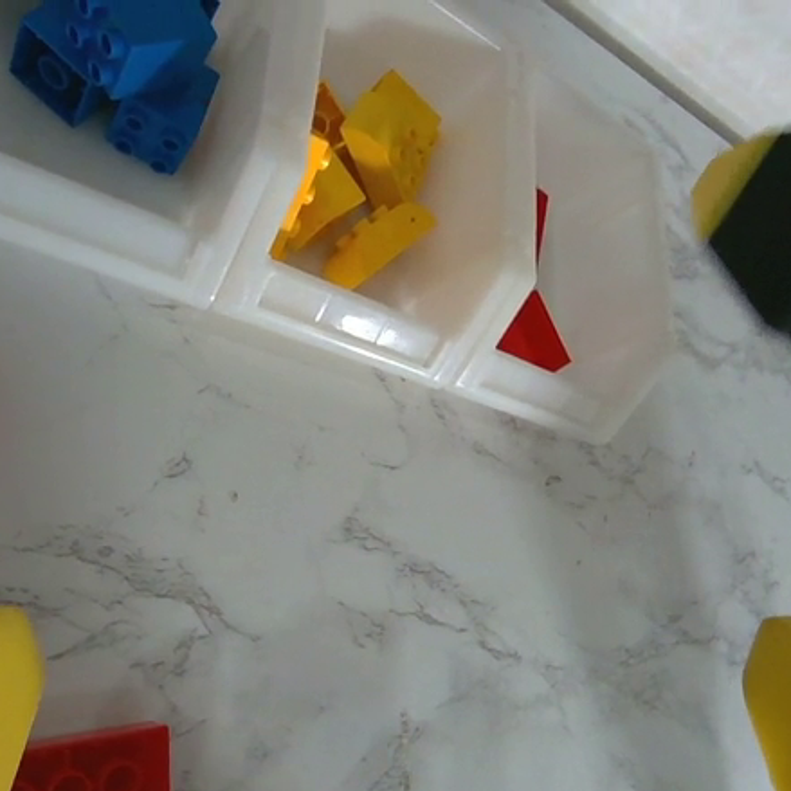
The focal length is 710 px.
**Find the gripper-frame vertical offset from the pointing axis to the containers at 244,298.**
Down 22 millimeters.

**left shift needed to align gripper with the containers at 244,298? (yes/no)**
Yes.

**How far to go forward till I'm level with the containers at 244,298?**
207 millimeters.

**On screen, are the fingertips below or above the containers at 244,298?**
Below.

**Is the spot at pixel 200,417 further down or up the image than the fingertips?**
Up.

